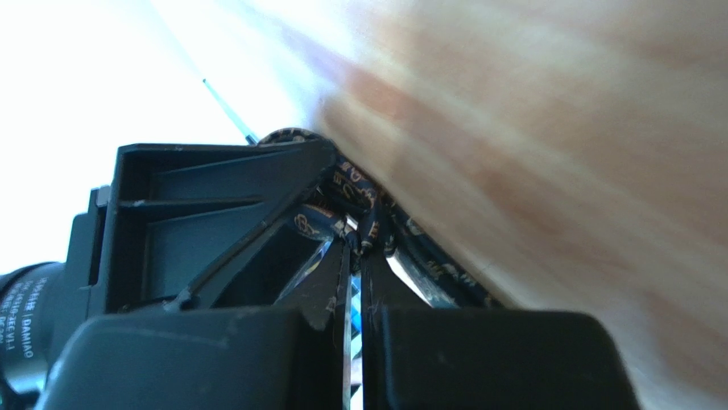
From the camera's viewpoint, the farther of the surface at x=397, y=74 and the surface at x=131, y=31 is the surface at x=131, y=31.
The range from the camera to the surface at x=451, y=160 is 77 mm.
The z-distance from the camera to the surface at x=414, y=236 is 131 mm.
The distance between the lens and the surface at x=36, y=39 is 571 mm.
